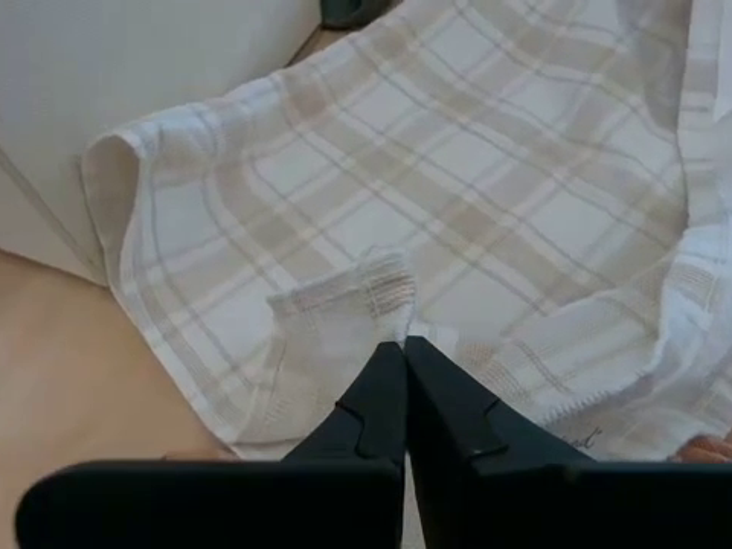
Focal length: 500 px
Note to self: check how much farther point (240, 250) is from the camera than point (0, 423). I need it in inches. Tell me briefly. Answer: 2.1 inches.
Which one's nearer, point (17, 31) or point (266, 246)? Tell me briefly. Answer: Point (17, 31), I think.
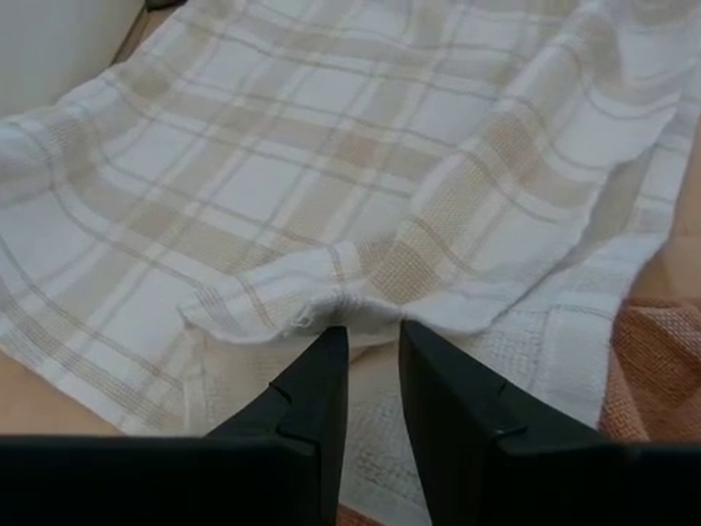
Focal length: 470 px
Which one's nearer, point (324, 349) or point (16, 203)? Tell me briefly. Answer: Point (324, 349), I think.
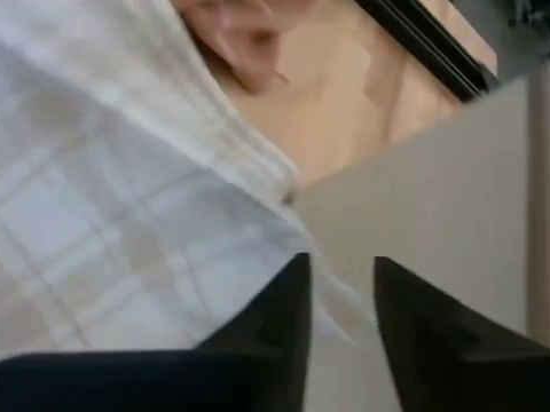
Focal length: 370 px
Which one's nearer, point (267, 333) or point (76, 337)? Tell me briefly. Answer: Point (267, 333), I think.
